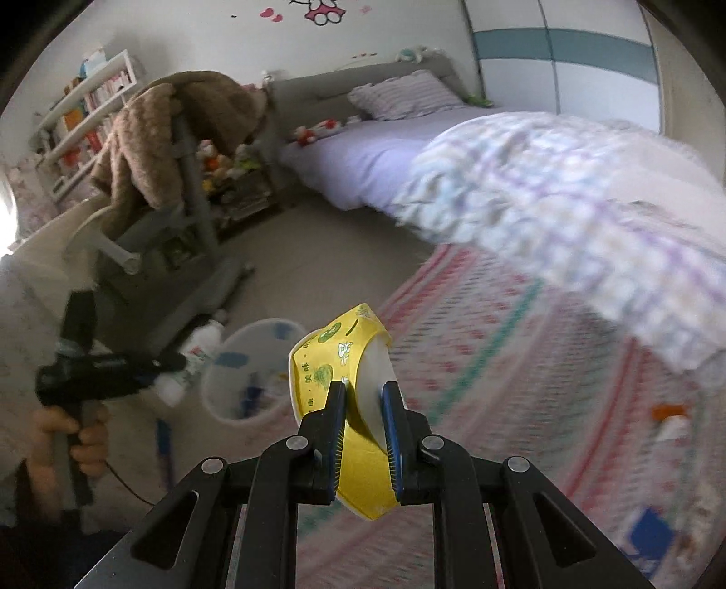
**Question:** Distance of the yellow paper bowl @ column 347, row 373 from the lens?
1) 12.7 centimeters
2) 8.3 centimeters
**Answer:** 1

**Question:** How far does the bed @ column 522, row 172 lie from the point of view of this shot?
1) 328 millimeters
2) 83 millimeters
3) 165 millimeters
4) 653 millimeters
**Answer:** 1

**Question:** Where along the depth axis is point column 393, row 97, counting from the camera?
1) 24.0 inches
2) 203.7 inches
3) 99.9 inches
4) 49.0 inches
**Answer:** 4

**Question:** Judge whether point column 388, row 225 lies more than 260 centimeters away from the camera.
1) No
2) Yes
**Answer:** 1

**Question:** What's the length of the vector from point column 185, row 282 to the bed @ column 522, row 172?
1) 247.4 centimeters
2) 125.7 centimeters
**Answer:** 2

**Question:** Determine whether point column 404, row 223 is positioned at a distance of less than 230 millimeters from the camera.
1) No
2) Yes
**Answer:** 1

